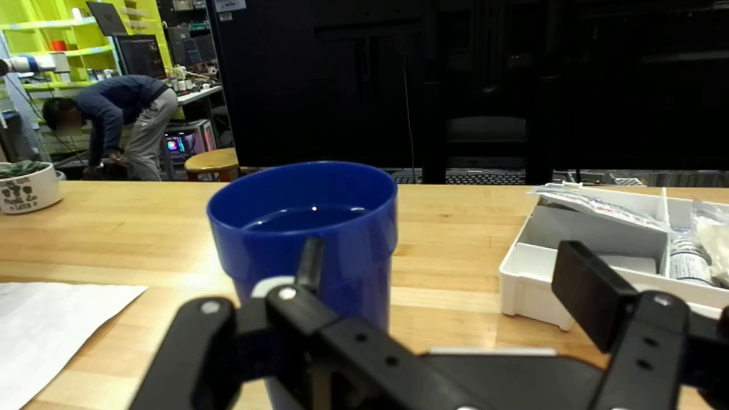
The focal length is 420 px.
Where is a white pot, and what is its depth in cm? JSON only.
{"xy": [28, 194], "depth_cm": 63.4}
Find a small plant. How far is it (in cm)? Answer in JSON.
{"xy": [23, 168], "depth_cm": 65.2}
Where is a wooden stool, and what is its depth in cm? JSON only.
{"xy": [211, 162], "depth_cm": 205.3}
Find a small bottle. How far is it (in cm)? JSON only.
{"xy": [688, 265], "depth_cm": 31.5}
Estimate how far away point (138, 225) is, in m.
0.556
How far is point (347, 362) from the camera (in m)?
0.083
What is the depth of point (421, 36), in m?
1.024
